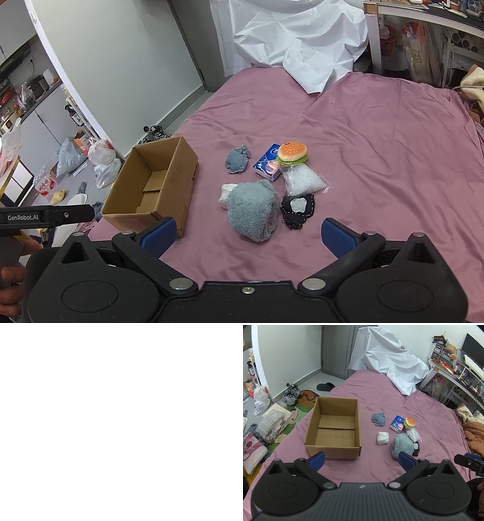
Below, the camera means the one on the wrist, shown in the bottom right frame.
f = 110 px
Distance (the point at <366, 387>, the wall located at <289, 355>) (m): 1.102
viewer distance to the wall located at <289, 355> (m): 0.912
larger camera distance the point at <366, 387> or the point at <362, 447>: point at <366, 387>
